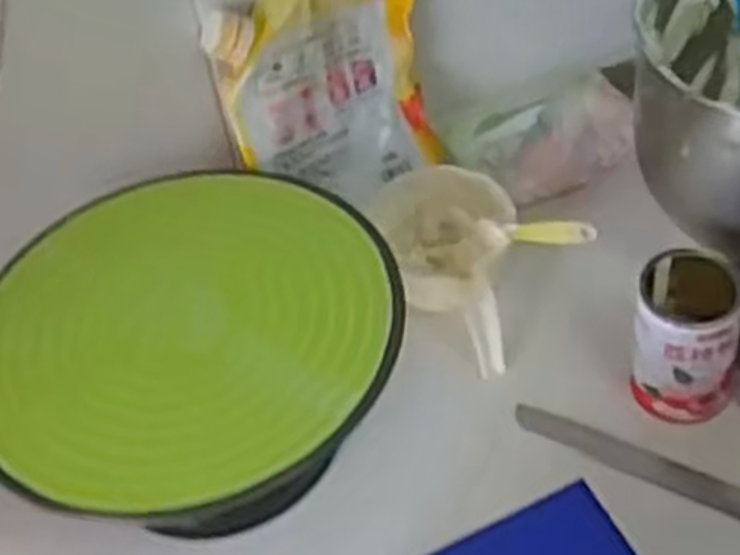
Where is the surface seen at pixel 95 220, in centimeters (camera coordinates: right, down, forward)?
(-19.4, -4.1, 85.5)

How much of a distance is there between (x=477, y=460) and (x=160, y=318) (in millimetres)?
255

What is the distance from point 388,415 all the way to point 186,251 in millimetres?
192

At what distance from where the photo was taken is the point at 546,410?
87.6 cm

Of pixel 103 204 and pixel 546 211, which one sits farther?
pixel 546 211

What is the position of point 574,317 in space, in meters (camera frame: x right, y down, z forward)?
(0.160, 0.031, 0.913)

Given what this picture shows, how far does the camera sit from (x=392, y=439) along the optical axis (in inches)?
34.31

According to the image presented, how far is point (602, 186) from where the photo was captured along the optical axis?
3.279 feet

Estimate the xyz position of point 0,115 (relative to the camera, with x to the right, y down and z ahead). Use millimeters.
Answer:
(-251, -111, 825)

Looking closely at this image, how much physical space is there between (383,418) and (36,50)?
1.162ft

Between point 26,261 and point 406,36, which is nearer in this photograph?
point 26,261

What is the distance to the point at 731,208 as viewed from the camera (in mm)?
837

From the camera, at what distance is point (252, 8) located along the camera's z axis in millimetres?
883

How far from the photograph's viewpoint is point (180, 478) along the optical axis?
2.388ft

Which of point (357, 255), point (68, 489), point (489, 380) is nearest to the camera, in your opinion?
point (68, 489)

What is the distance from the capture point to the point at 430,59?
993mm

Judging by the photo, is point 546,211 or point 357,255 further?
point 546,211

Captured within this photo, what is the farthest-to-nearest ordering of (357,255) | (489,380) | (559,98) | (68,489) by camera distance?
(559,98) > (489,380) > (357,255) > (68,489)

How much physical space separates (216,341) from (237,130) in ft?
0.671

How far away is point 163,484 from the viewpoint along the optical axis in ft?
2.384

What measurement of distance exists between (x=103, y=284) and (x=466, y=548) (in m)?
0.326

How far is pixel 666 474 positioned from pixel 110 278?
42.0 centimetres

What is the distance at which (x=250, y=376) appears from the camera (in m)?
0.760
